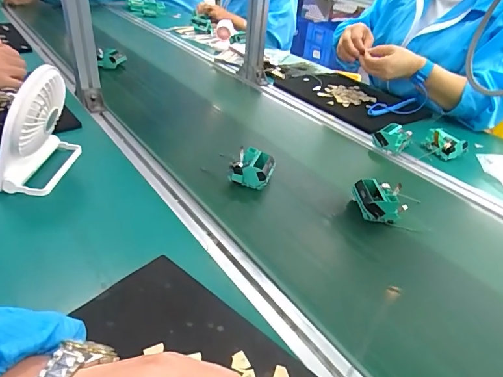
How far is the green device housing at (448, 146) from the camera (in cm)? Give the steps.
Edges: (429, 132), (466, 151)
True span ≈ 8.4 cm
Span in pixels = √((466 − 429)² + (151 − 132)²) = 42 px
Focal length ≈ 370 px
Depth = focal length × true span / span in pixels = 370 × 8.4 / 42 = 74.0 cm
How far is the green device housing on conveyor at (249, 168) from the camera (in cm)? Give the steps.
Edges: (230, 163), (269, 180)
True span ≈ 6.9 cm
Span in pixels = √((269 − 230)² + (180 − 163)²) = 43 px
Depth = focal length × true span / span in pixels = 370 × 6.9 / 43 = 59.4 cm
